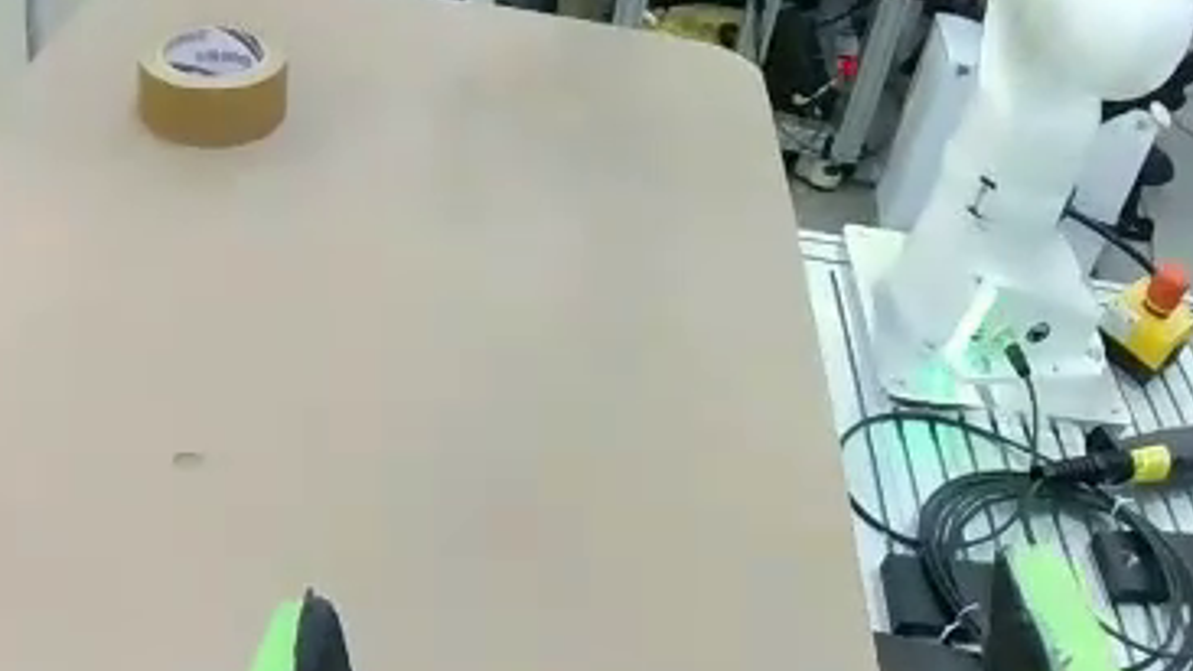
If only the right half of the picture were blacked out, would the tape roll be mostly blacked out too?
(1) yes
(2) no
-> 2
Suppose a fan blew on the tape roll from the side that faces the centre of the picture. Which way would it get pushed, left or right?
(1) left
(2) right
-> 1
